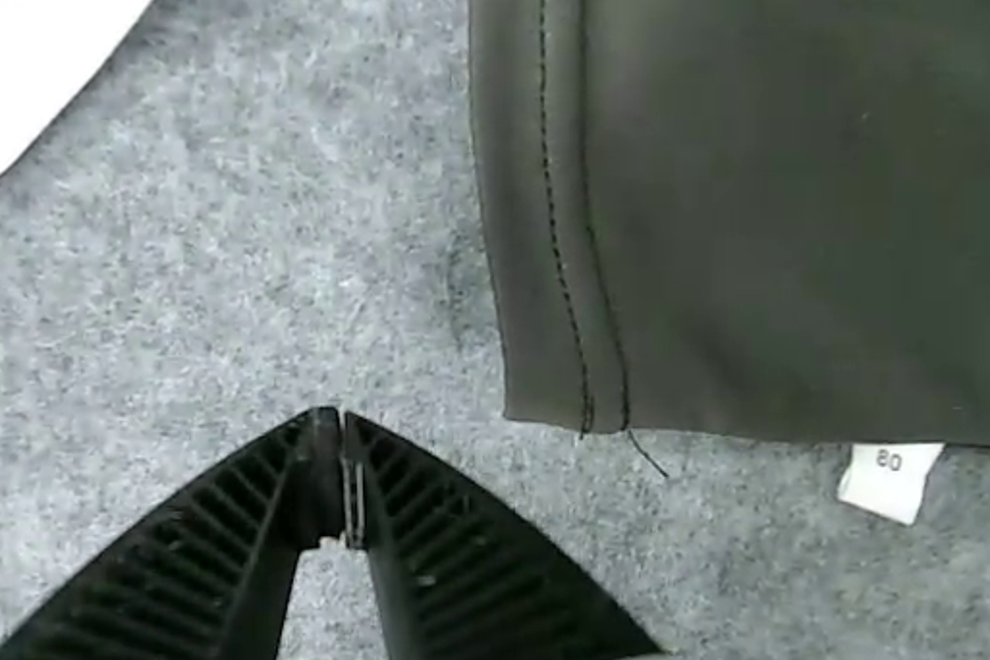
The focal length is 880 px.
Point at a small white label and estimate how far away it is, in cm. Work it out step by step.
Position in the image: (890, 479)
Edge pixels: (852, 457), (924, 485)
Apparent size = √((924 - 852)² + (485 - 457)²) = 77 px
Actual size ≈ 1.5 cm
Distance from the camera = focal length × actual size / apparent size = 880 × 1.5 / 77 = 17.1 cm
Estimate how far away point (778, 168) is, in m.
0.149
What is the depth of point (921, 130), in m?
0.147
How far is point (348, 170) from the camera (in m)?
0.152
